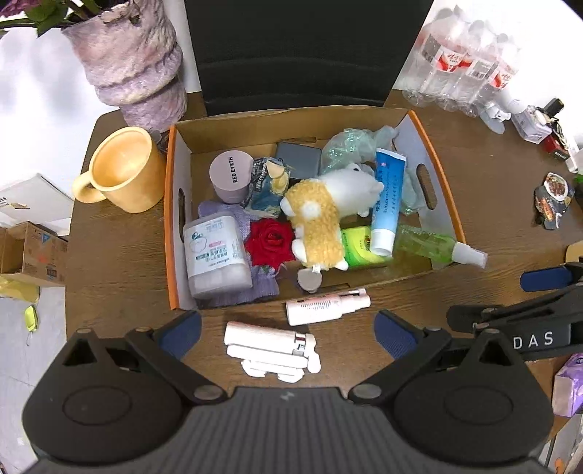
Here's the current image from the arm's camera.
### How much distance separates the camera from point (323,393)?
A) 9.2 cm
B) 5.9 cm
B

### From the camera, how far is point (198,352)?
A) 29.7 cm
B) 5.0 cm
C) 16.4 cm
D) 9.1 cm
A

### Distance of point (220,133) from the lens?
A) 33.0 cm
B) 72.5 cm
A

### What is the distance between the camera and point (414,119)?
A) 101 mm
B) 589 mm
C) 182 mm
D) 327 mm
D

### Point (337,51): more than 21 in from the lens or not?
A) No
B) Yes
A

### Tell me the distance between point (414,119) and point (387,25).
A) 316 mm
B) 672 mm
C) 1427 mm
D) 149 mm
D

